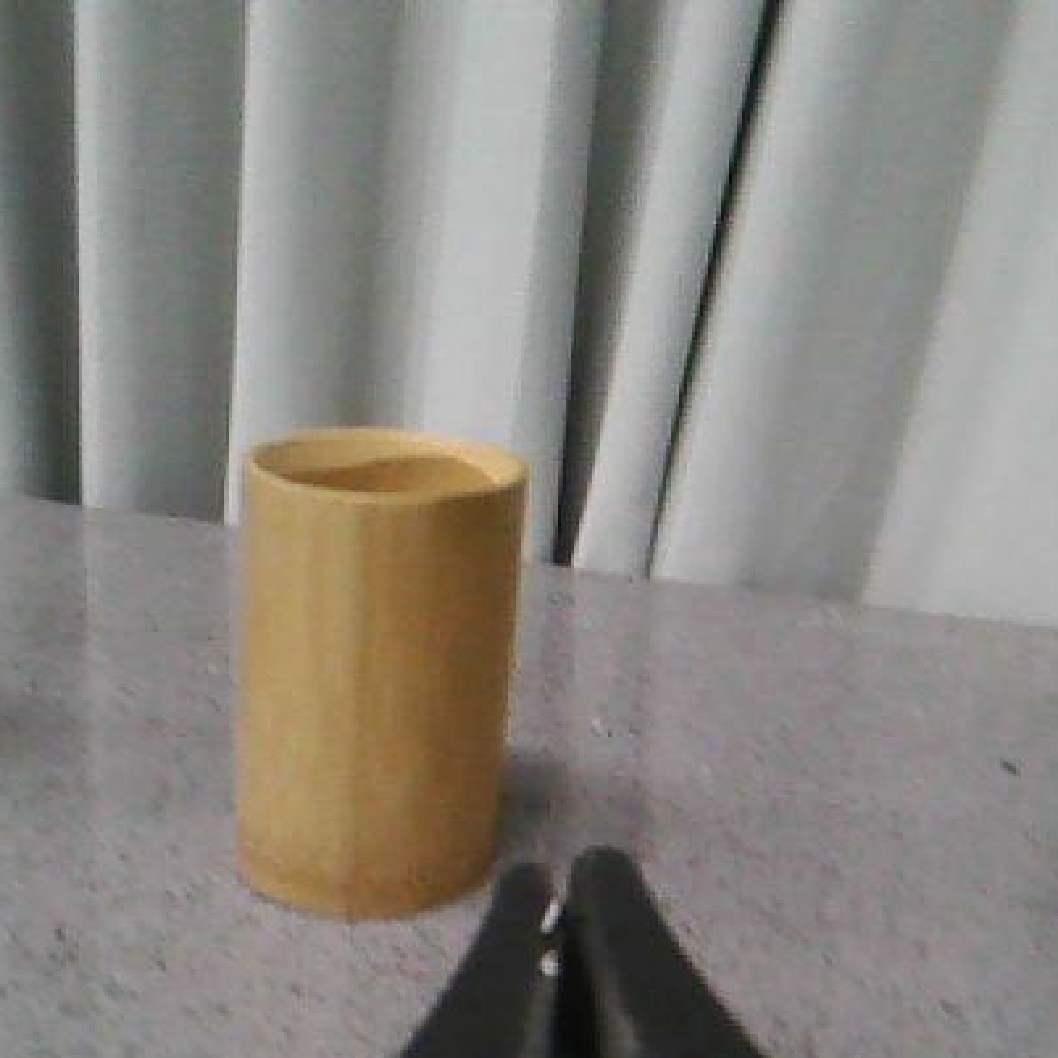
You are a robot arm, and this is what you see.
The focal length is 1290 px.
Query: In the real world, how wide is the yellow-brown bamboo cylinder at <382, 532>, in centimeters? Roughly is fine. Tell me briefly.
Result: The yellow-brown bamboo cylinder at <382, 532> is roughly 8 cm across.
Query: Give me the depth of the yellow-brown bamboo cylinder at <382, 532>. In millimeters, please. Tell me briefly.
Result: In camera coordinates, the yellow-brown bamboo cylinder at <382, 532> has a depth of 327 mm.
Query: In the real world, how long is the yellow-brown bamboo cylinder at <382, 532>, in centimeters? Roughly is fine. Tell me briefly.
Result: Measured along its longest side, the yellow-brown bamboo cylinder at <382, 532> is about 14 cm.
